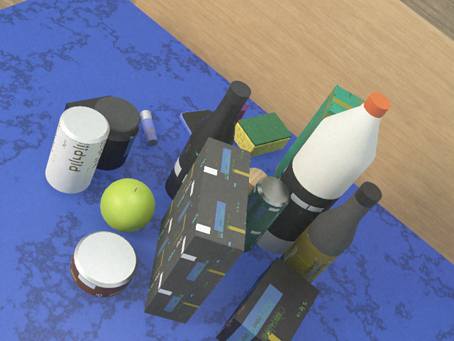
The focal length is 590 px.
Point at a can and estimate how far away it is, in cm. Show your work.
Pixel: (103, 263)
Edges: (89, 293), (118, 234)
Span in the image = √((118 - 89)² + (293 - 234)²) = 66 px
Actual span ≈ 8.7 cm
Distance = focal length × actual span / span in the image = 590 × 8.7 / 66 = 77.8 cm
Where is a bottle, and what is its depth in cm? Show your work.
Pixel: (325, 169)
Edges: (299, 150), (344, 191)
Span in the image = √((344 - 299)² + (191 - 150)²) = 61 px
Actual span ≈ 8.5 cm
Distance = focal length × actual span / span in the image = 590 × 8.5 / 61 = 82.2 cm
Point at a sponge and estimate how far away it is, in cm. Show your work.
Pixel: (261, 134)
Edges: (257, 116), (267, 152)
Span in the image = √((267 - 257)² + (152 - 116)²) = 37 px
Actual span ≈ 6.7 cm
Distance = focal length × actual span / span in the image = 590 × 6.7 / 37 = 106.8 cm
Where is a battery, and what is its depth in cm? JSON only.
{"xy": [148, 128], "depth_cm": 96.6}
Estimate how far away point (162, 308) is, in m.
0.767
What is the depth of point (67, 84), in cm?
97.8
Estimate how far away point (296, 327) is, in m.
0.781
